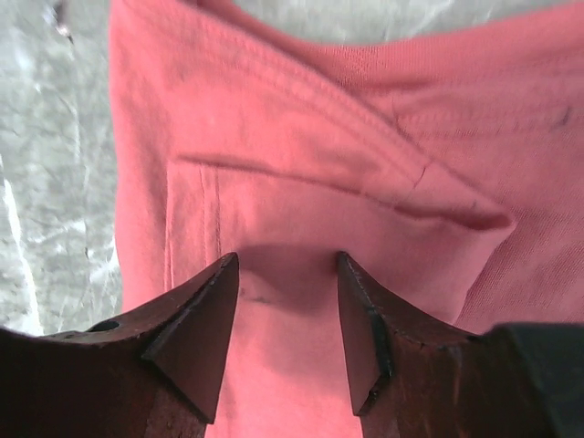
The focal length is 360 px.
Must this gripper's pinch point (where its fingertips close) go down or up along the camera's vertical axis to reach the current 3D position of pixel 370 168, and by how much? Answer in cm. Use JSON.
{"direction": "up", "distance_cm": 3.8}

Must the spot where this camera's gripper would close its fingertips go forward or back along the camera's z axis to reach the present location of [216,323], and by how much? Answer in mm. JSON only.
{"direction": "back", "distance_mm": 37}

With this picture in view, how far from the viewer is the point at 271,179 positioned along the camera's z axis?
14.7 centimetres

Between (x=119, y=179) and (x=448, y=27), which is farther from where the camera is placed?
(x=119, y=179)

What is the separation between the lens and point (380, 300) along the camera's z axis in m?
0.093

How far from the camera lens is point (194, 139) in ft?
0.499

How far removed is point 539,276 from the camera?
0.141 m

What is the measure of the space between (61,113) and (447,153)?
173 millimetres

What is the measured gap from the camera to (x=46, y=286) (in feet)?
0.633

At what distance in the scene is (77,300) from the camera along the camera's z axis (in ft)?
0.628

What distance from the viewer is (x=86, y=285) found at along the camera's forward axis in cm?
18.8

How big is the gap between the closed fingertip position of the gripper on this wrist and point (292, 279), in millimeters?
12

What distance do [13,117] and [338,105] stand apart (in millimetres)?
157

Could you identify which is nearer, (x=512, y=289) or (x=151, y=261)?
(x=512, y=289)

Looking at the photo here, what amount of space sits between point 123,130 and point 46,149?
0.165 ft

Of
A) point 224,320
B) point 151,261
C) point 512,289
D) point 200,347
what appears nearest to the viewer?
point 200,347

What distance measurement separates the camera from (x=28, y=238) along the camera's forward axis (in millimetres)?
187

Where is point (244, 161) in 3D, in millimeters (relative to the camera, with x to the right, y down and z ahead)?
(-23, -23, 151)

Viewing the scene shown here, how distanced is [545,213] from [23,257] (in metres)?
0.250

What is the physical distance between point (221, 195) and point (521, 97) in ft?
0.395

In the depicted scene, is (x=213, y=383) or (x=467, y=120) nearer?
(x=213, y=383)

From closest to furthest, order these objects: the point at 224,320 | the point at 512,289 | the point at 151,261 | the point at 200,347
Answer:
the point at 200,347 < the point at 224,320 < the point at 512,289 < the point at 151,261

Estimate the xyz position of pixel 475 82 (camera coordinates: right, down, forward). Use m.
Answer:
(0.063, -0.048, 0.128)

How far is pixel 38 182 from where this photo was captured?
0.583 ft

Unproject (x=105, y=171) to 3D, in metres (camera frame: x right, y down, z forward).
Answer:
(-0.092, -0.022, 0.170)

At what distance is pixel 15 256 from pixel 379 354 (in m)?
0.208

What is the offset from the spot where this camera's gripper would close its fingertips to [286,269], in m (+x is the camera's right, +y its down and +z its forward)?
(0.000, 0.004, 0.006)
